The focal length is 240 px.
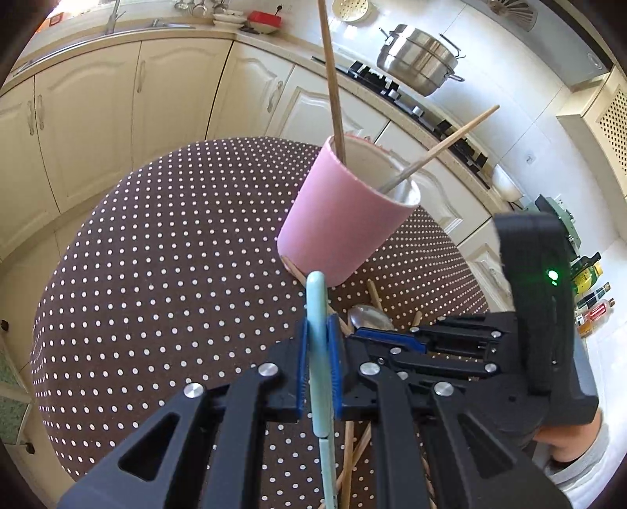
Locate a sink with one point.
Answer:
(117, 27)

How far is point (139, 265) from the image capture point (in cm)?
15.5

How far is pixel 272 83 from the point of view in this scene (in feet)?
2.421

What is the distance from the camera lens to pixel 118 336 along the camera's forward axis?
0.120 m

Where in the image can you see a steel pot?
(423, 59)

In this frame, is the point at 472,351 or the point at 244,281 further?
the point at 244,281

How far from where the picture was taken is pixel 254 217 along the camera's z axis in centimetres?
23.3

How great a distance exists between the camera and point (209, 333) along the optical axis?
15.6 centimetres

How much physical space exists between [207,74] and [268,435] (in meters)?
1.246

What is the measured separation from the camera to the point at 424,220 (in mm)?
398

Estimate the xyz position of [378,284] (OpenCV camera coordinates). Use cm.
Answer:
(6.8, 2.5, 25.6)

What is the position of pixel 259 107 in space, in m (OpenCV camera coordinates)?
(-0.233, -0.641, 0.830)

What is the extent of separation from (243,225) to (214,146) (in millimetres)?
138

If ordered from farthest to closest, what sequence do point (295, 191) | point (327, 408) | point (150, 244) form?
point (295, 191)
point (150, 244)
point (327, 408)

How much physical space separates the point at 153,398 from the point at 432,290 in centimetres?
32.5

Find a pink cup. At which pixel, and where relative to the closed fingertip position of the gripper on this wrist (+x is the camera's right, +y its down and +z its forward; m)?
[345,219], offset (0.020, -0.063, 0.028)

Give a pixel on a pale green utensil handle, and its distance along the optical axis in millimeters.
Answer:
(316, 309), 120 millimeters

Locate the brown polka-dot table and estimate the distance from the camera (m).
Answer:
(156, 254), 0.166 m

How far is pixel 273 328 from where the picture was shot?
0.180 meters

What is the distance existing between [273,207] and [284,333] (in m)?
0.136

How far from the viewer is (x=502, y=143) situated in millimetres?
793

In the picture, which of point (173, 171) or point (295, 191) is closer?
point (173, 171)
